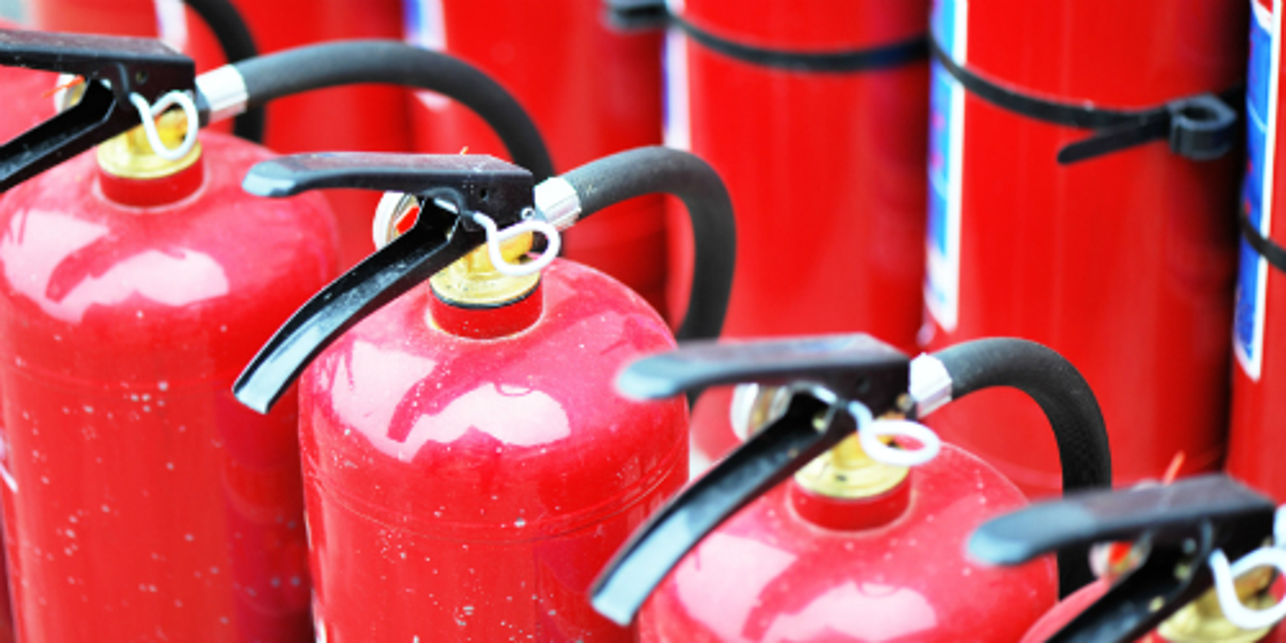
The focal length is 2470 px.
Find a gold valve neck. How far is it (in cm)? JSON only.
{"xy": [850, 474], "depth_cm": 83.8}
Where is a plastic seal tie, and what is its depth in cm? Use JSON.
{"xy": [893, 430], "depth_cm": 82.8}
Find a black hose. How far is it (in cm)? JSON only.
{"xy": [399, 73], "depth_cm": 107.4}
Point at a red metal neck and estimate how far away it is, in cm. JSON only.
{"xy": [850, 507], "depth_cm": 83.7}
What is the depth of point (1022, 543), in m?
0.729
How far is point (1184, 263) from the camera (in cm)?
132.5
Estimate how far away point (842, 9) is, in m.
1.431
